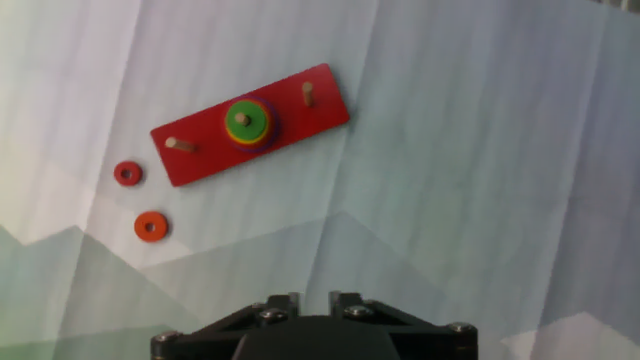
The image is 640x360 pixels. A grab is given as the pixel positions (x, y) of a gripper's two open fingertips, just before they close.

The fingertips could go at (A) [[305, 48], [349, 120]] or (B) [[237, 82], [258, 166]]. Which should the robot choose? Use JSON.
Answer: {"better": "B", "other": "off_balance"}

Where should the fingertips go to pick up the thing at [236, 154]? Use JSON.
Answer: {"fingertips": [[235, 91], [261, 158]]}

